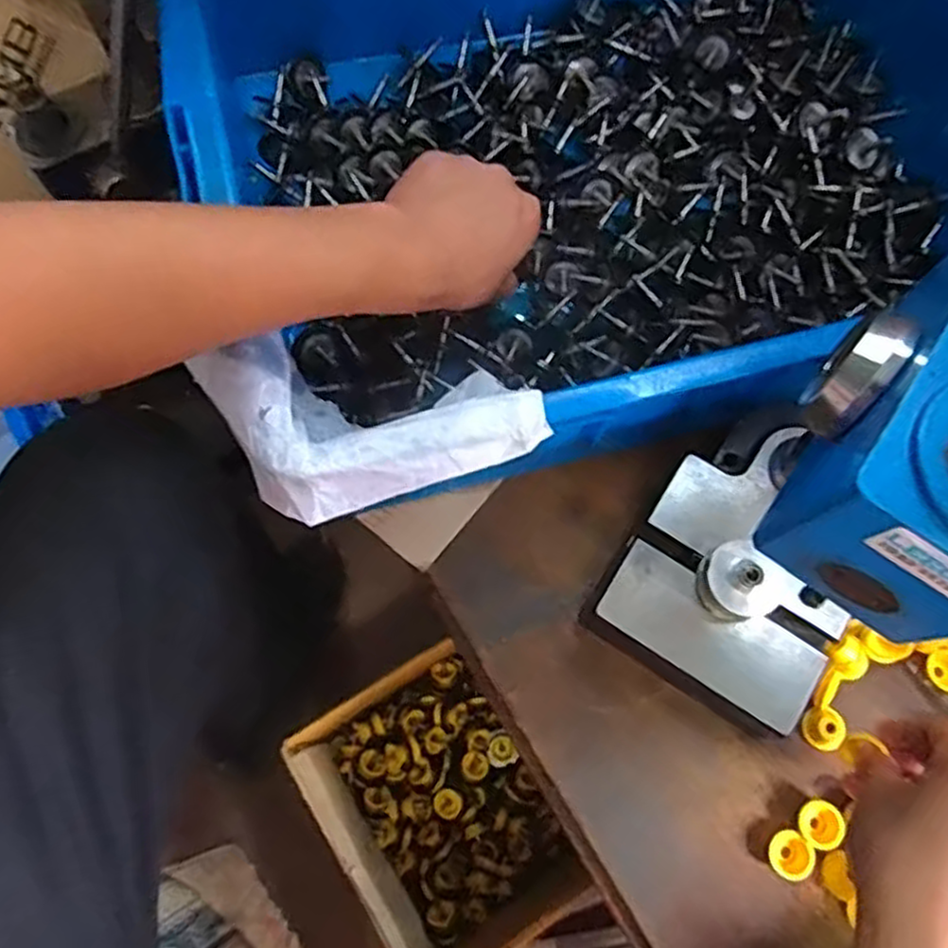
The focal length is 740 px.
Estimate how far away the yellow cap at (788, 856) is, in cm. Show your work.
Endpoints: (792, 829), (792, 883)
True span ~ 3.1 cm
Apparent span = 883 - 829 = 54 px
Depth = focal length * true span / apparent span = 740 * 3.1 / 54 = 42.5 cm
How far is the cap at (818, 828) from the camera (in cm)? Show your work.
Endpoints: (821, 799), (821, 851)
True span ~ 3.0 cm
Apparent span = 851 - 799 = 52 px
Depth = focal length * true span / apparent span = 740 * 3.0 / 52 = 42.7 cm
